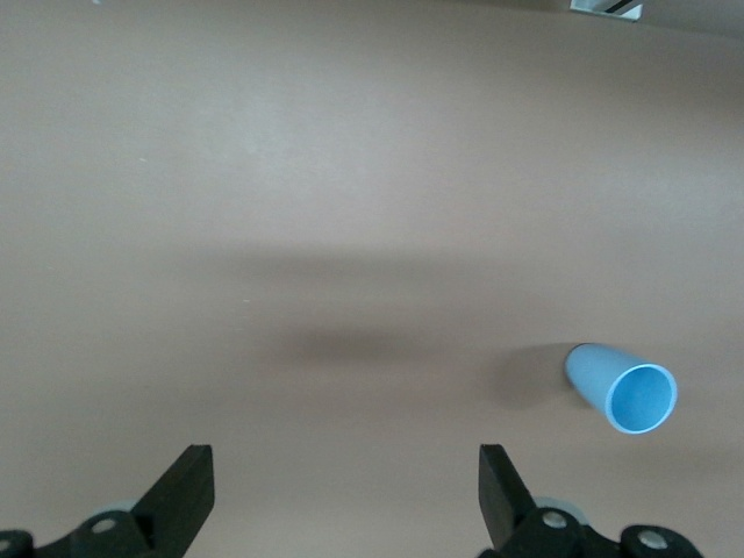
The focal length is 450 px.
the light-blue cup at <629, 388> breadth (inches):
2.7
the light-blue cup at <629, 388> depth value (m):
0.496
